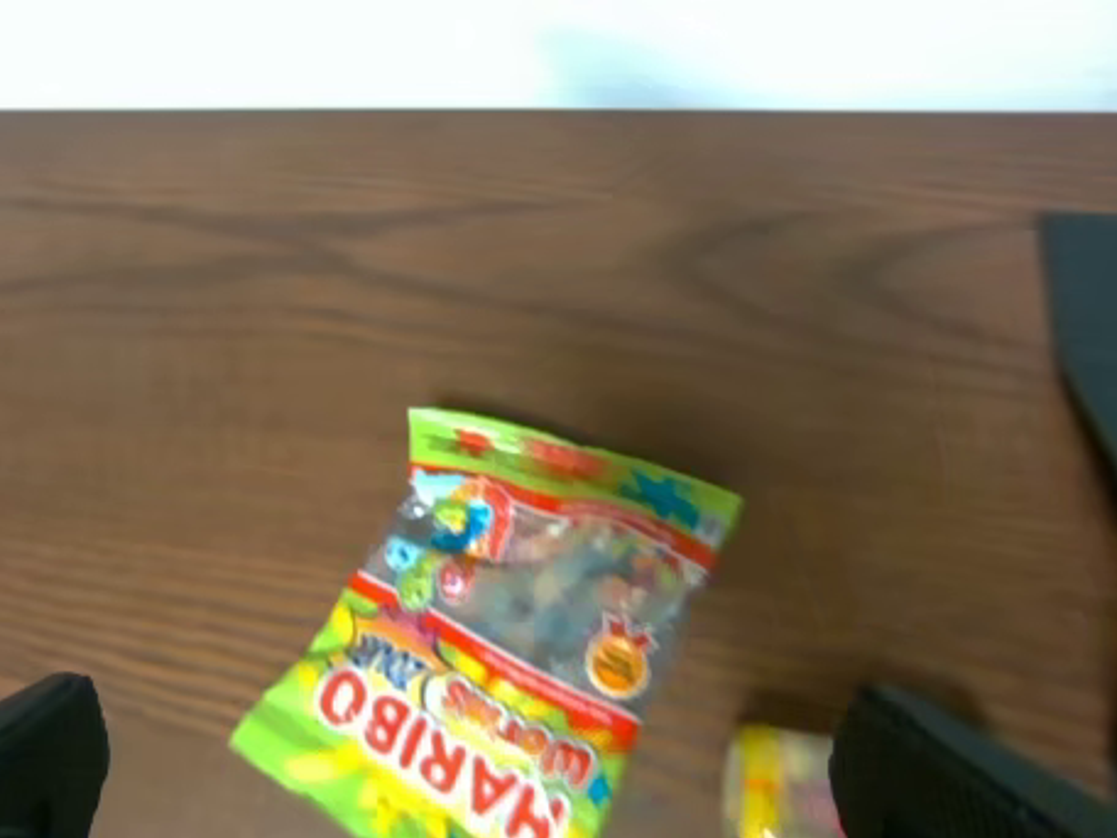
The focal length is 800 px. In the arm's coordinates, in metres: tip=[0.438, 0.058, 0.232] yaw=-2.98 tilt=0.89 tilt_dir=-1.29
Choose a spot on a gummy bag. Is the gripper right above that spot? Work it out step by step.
Gummy bag: pixel (447, 721)
Spot straight below the gripper: (547, 769)
Offset right in the picture ~ -0.038 m
Offset up in the picture ~ 0.017 m
Picture right, in the arm's axes = (cos(yaw), sin(yaw)) = (cos(-2.98), sin(-2.98)) = (-0.987, -0.161)
Picture up, in the arm's axes = (-sin(yaw), cos(yaw)) = (0.161, -0.987)
Move = offset right * picture right + offset up * picture up = -0.038 * (-0.987, -0.161) + 0.017 * (0.161, -0.987) = (0.040, -0.011) m
Goal = tip + move = (0.438, 0.058) + (0.040, -0.011) = (0.478, 0.047) m
Length of the move = sqrt(0.040**2 + (-0.011)**2) = 0.041 m
Lined up (within 0.02 m)? 0.041 >= 0.02, so no
